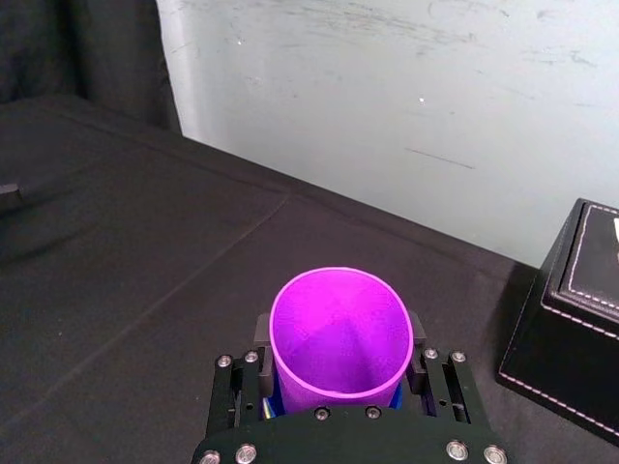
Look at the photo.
### delta depth the spot at pixel (x=122, y=121) vs the spot at pixel (x=182, y=398)?
(A) 0.223 meters (B) 0.362 meters
B

### What distance is the spot at pixel (x=582, y=434) from the camera at?
(A) 0.248 meters (B) 0.421 meters
A

### Which has the larger distance to the camera, the spot at pixel (x=33, y=332) or the spot at pixel (x=354, y=129)?
(A) the spot at pixel (x=33, y=332) (B) the spot at pixel (x=354, y=129)
B

### Which is farther out, the spot at pixel (x=90, y=380) or the spot at pixel (x=145, y=110)?
(A) the spot at pixel (x=90, y=380) (B) the spot at pixel (x=145, y=110)
B

